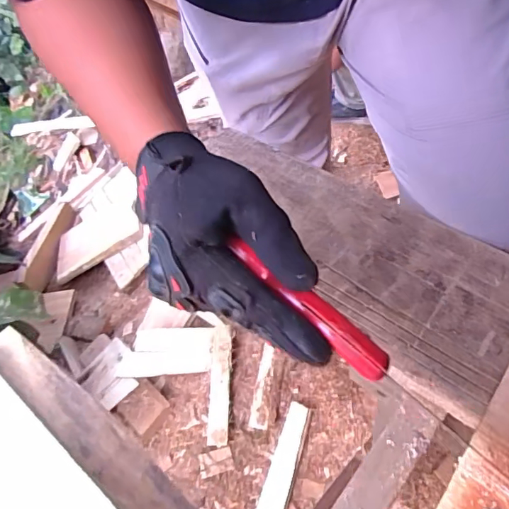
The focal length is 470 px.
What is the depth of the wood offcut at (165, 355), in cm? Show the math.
Edges: (117, 364), (211, 358)
Actual size ~ 21.7 cm
Apparent size = sqrt((211 - 117)**2 + (364 - 358)**2) = 94 px
Distance = focal length * actual size / apparent size = 470 * 21.7 / 94 = 108.5 cm
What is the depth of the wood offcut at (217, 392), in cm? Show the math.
Edges: (222, 322), (216, 449)
Actual size ~ 27.5 cm
Apparent size = sqrt((222 - 216)**2 + (449 - 322)**2) = 127 px
Distance = focal length * actual size / apparent size = 470 * 27.5 / 127 = 101.8 cm
